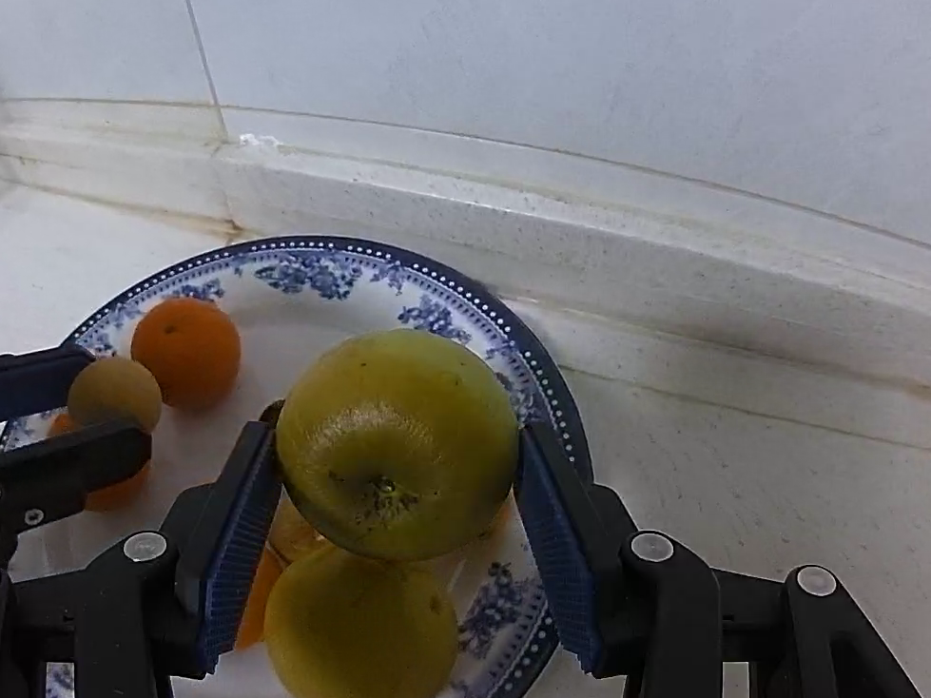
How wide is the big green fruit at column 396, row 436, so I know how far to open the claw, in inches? I'd say 1.8 inches.
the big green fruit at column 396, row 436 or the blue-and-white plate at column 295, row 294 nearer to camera the big green fruit
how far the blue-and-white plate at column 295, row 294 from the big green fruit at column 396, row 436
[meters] Around 0.142 meters.
